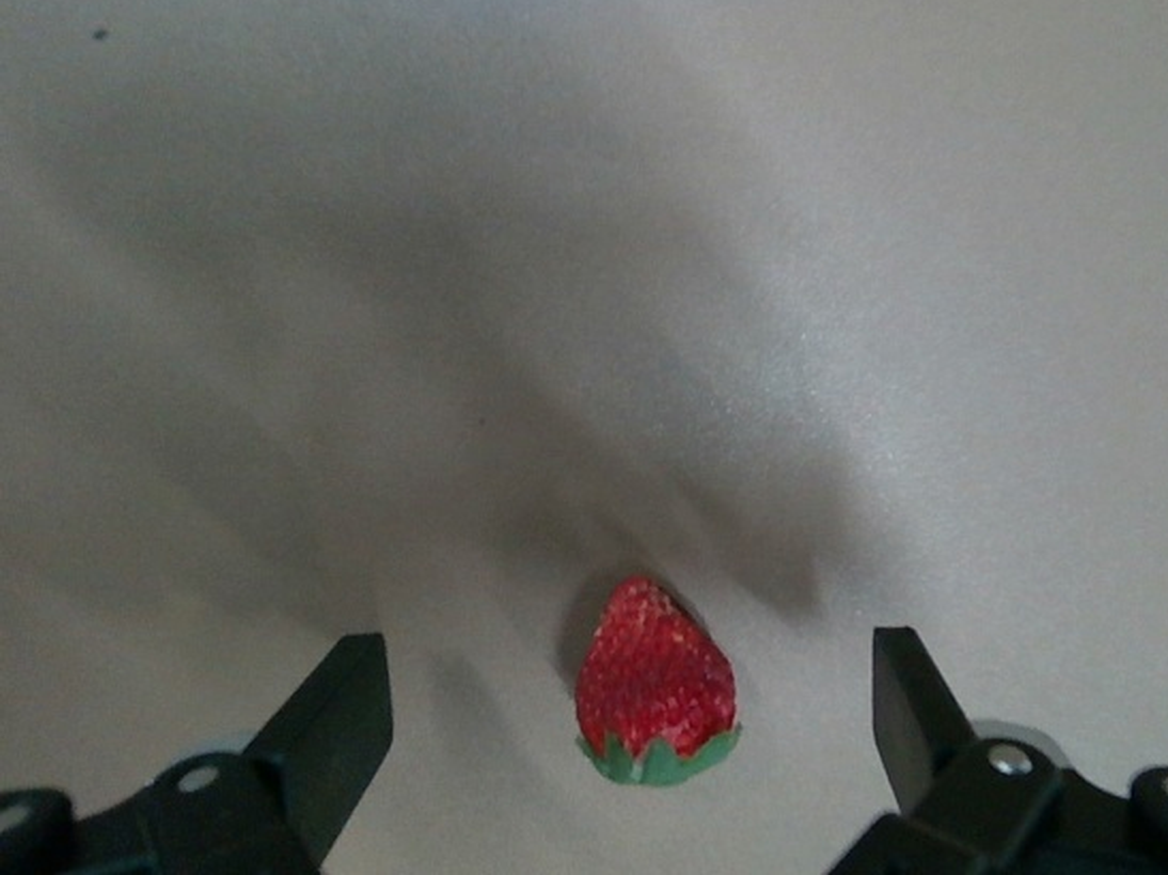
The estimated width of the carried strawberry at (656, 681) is 0.030 metres.
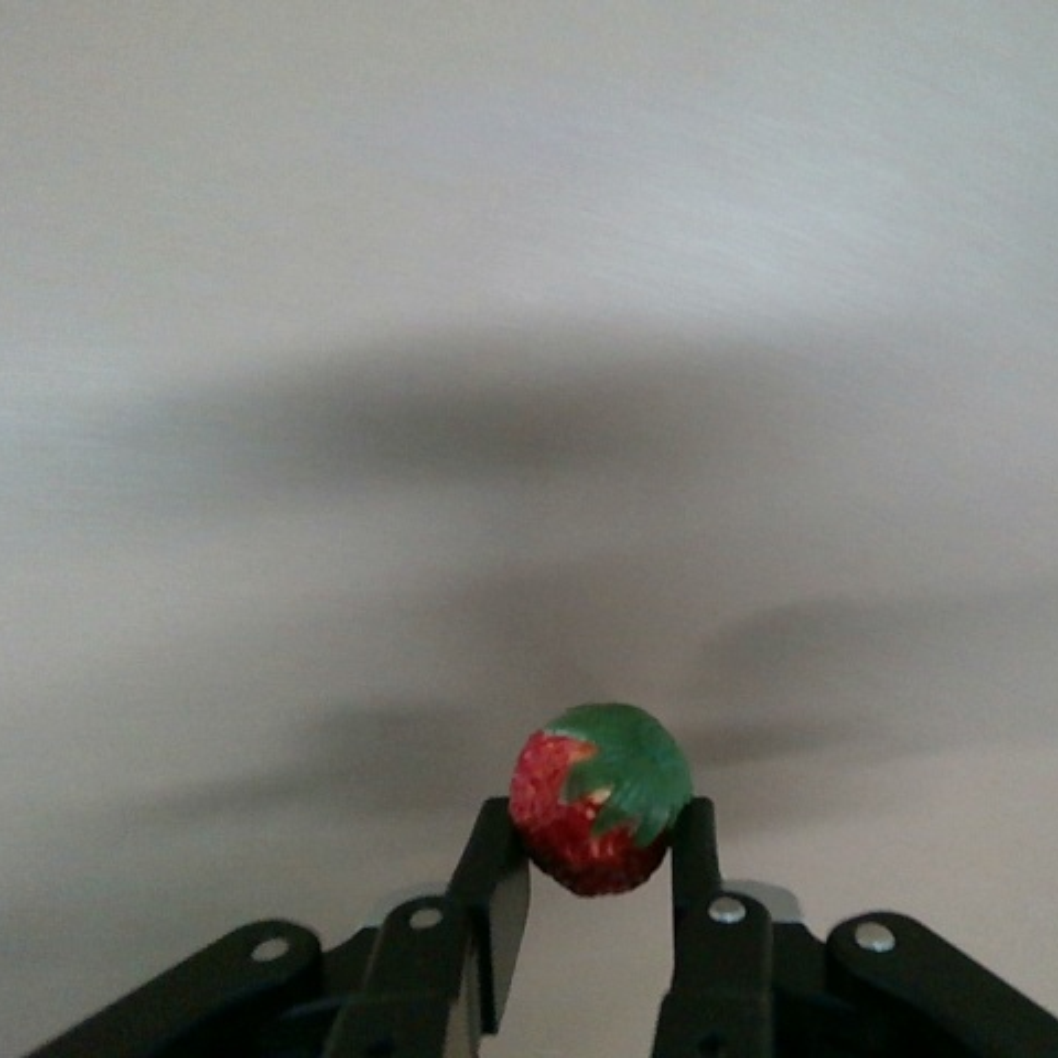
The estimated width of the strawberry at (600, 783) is 0.029 metres.
